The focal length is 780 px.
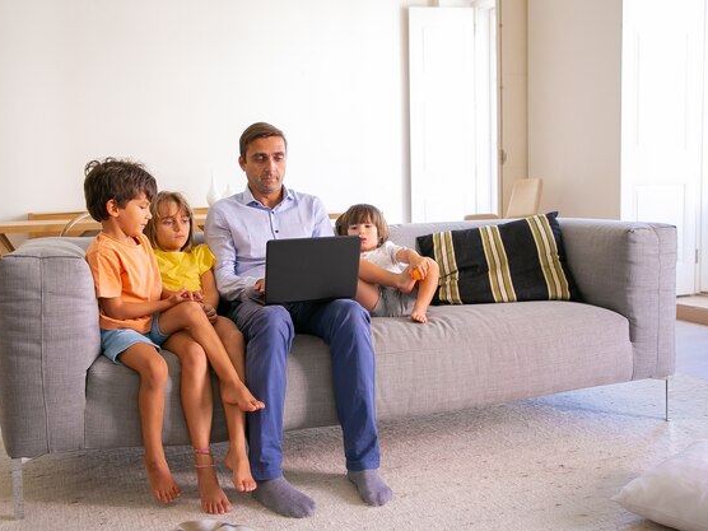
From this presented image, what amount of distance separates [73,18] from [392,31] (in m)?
2.41

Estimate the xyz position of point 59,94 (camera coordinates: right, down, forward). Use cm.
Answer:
(-206, -119, 548)

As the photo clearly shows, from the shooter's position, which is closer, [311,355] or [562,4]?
[311,355]

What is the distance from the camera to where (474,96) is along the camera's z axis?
6432 mm

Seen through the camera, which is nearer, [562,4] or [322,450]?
[322,450]

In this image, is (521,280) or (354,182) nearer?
(521,280)

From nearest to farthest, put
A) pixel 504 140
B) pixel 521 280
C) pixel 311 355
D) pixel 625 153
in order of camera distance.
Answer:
pixel 311 355 < pixel 521 280 < pixel 625 153 < pixel 504 140

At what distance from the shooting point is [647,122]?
4744 millimetres

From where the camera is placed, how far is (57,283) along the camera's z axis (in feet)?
6.42

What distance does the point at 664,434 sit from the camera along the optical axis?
2.44 meters

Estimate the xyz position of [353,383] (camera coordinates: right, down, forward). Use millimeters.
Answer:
(-2, 316, 2086)

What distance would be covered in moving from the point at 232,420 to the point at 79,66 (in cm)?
424

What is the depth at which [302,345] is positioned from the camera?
2169 millimetres

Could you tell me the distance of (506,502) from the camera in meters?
1.96

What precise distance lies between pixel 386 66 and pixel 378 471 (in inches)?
181

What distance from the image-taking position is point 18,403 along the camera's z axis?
1.94 meters

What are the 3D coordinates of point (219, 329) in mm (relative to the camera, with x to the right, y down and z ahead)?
(-374, 177, 2178)

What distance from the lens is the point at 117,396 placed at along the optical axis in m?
2.00

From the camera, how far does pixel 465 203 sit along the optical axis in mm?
6511

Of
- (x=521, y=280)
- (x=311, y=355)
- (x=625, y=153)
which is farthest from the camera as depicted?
(x=625, y=153)

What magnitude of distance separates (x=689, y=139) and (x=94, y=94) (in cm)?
399

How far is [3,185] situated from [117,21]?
1.41 metres

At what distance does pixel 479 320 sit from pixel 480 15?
4.57 m
